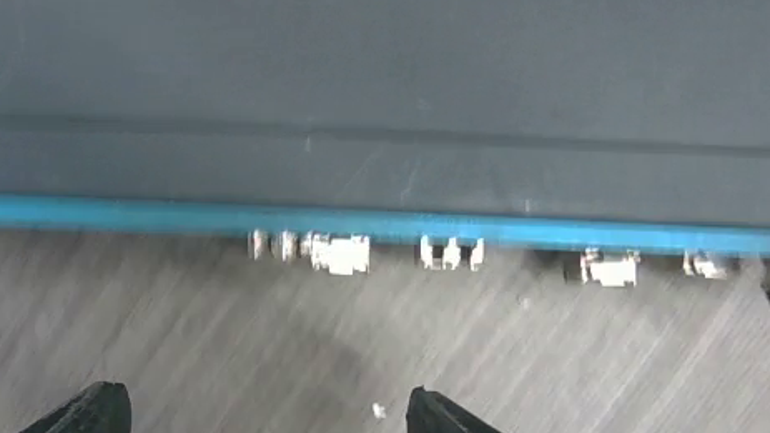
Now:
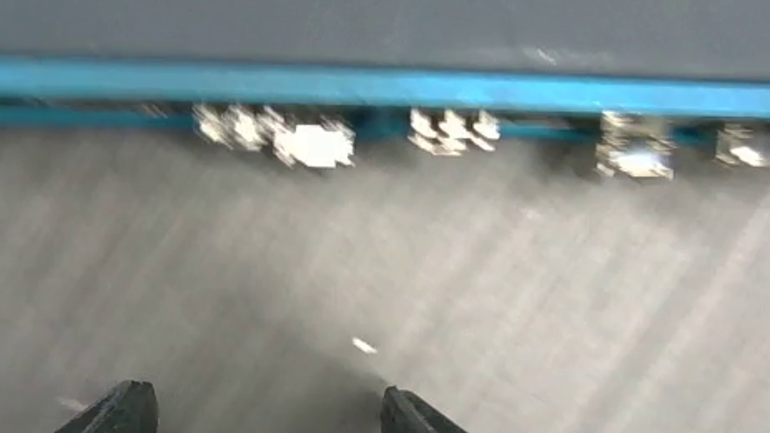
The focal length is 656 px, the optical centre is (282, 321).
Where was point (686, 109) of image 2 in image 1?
[643, 246]
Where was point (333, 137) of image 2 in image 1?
[360, 248]
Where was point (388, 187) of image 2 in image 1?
[402, 278]
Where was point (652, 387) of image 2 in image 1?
out of view
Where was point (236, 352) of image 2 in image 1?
[270, 414]
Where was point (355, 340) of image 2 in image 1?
[369, 405]
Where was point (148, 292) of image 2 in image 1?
[198, 362]
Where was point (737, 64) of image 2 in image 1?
[686, 211]
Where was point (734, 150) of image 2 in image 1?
[696, 263]
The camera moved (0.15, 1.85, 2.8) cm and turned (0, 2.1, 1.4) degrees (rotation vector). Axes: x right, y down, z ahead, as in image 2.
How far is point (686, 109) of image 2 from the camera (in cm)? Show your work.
Same point in image 1: (643, 246)
Lens distortion: small
With the camera's turn undone = (643, 246) rotated by (0, -2.1, -1.4) degrees = (610, 239)
Shift in y = 239 - 109 = 130 px
Pixels from centre = 239 - 321 = -82 px
Depth = (focal length * move down - pixels from centre * move ahead) / shift = (656 * 1.85 - (-82) * 2.8) / 130 = (1213.6 - (-229.6)) / 130 = 1443.2 / 130 = 11.1 cm
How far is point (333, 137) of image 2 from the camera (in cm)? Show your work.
Same point in image 1: (360, 248)
Lens distortion: small
With the camera's turn undone = (360, 248) rotated by (0, -2.1, -1.4) degrees = (334, 247)
Shift in y = 247 - 137 = 110 px
Pixels from centre = 247 - 321 = -74 px
Depth = (focal length * move down - pixels from centre * move ahead) / shift = (656 * 1.85 - (-74) * 2.8) / 110 = (1213.6 - (-207.2)) / 110 = 1420.8 / 110 = 12.9 cm
